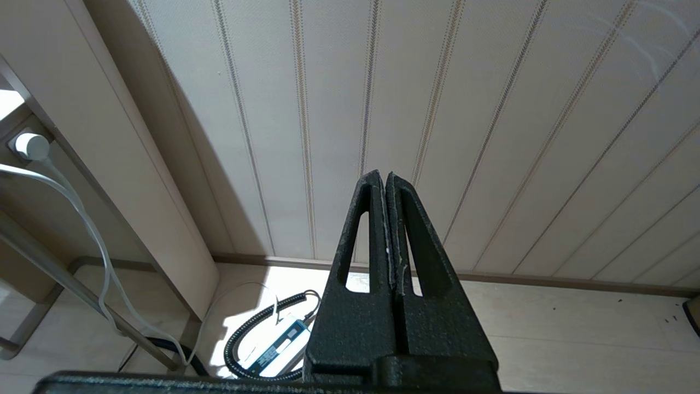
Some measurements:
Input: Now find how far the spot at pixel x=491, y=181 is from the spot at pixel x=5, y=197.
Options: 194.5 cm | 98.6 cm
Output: 98.6 cm
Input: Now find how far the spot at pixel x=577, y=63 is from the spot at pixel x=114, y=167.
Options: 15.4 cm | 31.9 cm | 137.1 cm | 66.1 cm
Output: 66.1 cm
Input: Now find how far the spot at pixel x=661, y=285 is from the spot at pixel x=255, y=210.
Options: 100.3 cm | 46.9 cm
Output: 100.3 cm
